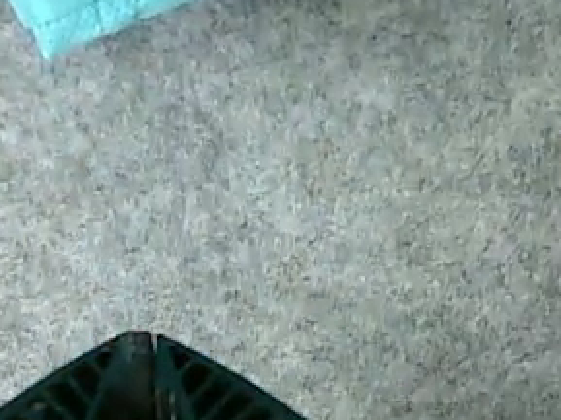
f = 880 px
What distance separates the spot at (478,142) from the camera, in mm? Around 186 mm.
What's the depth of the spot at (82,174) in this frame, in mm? Somewhere near 179 mm.
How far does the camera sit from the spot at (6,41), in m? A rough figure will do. 0.17 m or so.
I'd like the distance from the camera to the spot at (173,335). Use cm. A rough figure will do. The depth is 19 cm.
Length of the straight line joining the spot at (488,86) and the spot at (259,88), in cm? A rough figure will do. I get 5 cm.
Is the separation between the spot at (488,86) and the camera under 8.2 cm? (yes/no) No.
